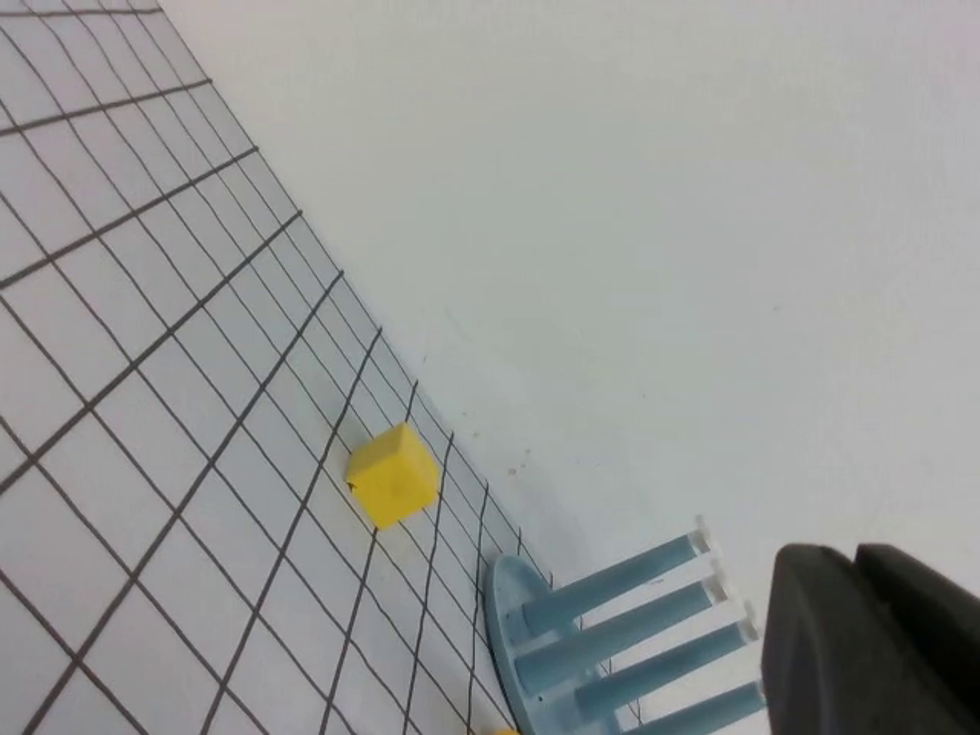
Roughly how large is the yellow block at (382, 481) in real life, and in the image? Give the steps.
Real size ≈ 4.4 cm
Opposite edges: (356, 498), (429, 454)
Size in the image = √((429 − 356)² + (498 − 454)²) = 85 px
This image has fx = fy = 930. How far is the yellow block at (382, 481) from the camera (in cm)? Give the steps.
Depth = focal length × real size / size in the image = 930 × 4.4 / 85 = 48.1 cm
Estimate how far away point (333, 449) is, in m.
0.48
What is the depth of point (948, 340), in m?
0.66
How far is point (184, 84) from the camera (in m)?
0.54
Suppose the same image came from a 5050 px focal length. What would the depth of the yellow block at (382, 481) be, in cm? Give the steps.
Depth = focal length × real size / size in the image = 5050 × 4.4 / 85 = 261.4 cm
